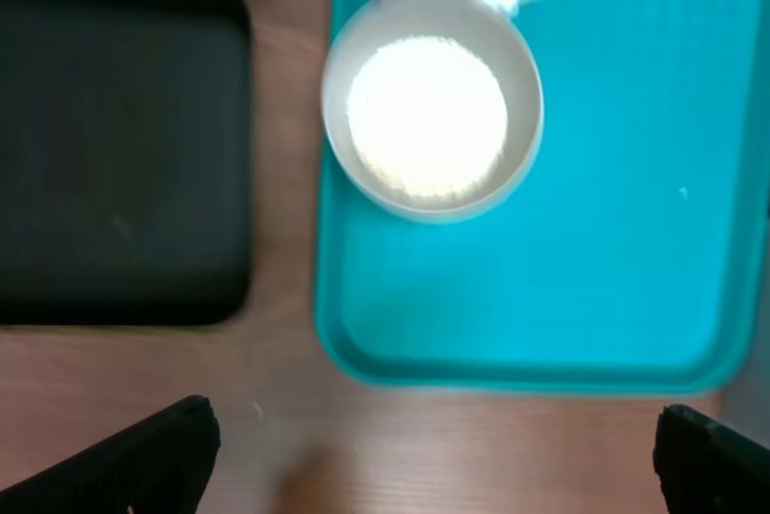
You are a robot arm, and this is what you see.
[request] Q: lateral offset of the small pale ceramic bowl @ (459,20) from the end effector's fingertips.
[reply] right by 12 millimetres
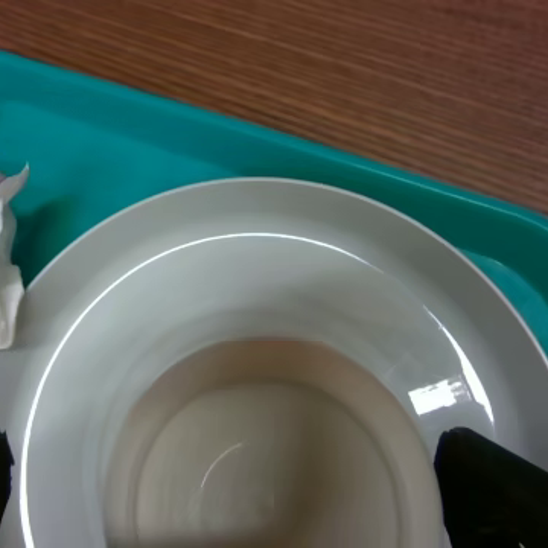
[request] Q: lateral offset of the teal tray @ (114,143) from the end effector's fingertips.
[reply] left by 44 millimetres
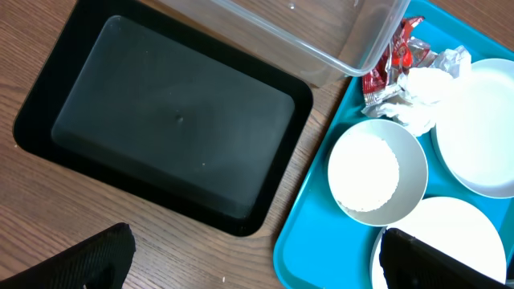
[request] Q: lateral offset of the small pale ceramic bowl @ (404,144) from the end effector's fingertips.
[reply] right by 176 millimetres
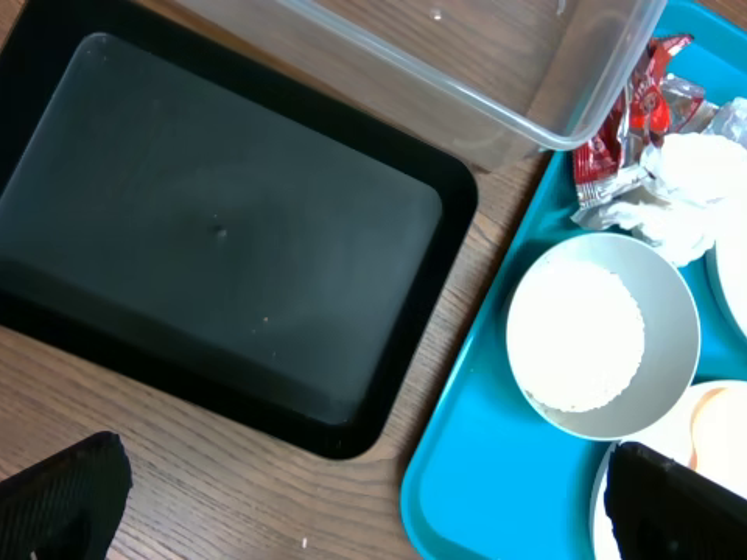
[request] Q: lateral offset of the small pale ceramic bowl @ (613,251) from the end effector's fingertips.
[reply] right by 151 millimetres
